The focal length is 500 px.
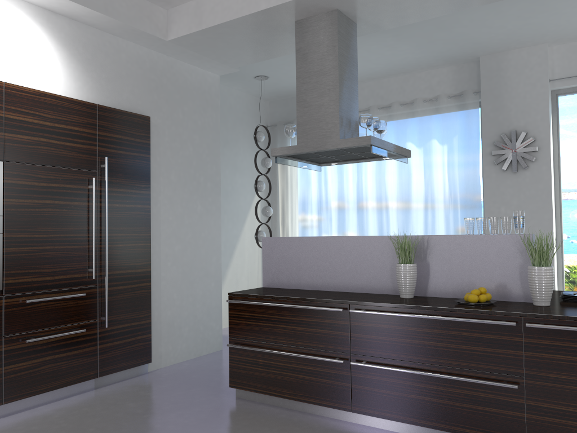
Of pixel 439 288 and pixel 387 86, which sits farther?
pixel 387 86

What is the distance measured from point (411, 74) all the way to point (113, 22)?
13.4ft

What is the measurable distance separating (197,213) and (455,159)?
11.1ft

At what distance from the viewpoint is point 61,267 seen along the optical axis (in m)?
4.09

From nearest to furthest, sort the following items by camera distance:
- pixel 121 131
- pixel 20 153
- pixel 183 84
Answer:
pixel 20 153, pixel 121 131, pixel 183 84

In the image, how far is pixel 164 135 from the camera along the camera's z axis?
514 centimetres

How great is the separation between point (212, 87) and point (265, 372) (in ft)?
11.1

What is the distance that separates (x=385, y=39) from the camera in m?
5.64

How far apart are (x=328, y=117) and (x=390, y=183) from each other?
297 cm

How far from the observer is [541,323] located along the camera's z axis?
9.19ft

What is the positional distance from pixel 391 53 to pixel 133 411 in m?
4.82

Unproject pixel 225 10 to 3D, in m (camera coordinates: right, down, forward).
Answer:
(-0.55, -1.81, 4.41)

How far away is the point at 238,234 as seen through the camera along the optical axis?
7438 millimetres

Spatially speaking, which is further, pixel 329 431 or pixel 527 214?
pixel 527 214

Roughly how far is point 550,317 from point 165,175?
3737 millimetres

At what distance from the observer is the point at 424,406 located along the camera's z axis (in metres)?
3.16

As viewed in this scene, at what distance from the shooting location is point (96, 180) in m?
4.39

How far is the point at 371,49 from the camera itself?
234 inches

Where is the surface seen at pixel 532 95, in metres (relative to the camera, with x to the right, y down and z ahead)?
(2.88, -1.43, 5.90)

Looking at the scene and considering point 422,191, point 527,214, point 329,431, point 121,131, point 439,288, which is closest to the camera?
point 329,431

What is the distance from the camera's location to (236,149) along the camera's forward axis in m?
7.48

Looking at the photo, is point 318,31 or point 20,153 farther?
point 318,31

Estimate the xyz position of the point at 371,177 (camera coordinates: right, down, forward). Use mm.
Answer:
(1176, -554, 7069)
